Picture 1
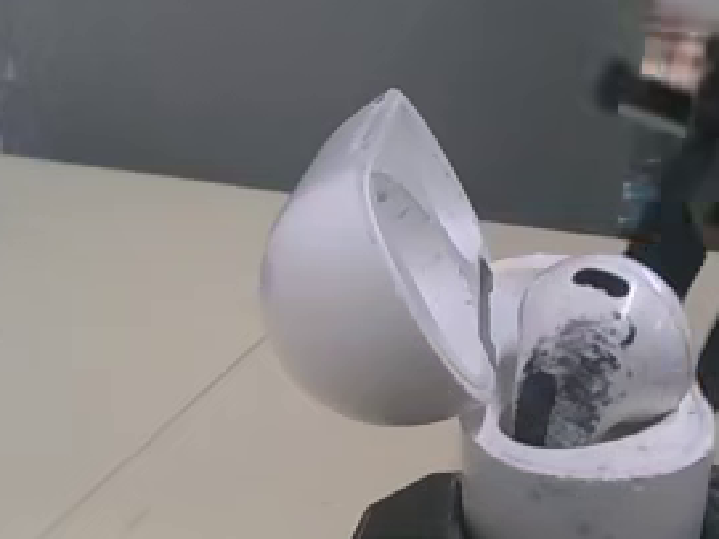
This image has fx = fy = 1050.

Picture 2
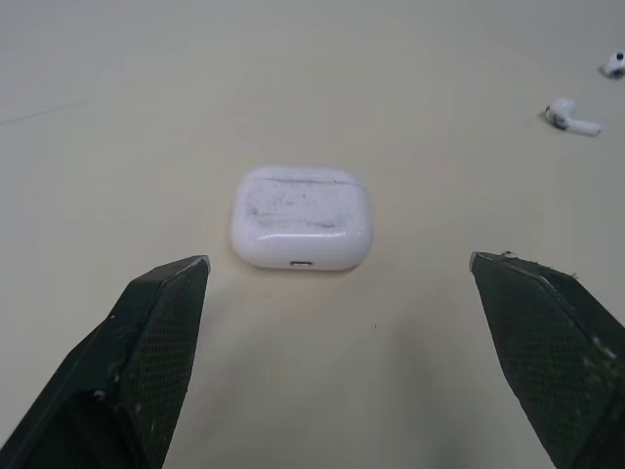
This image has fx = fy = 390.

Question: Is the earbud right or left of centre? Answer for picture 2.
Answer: right

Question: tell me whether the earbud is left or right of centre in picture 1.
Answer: right

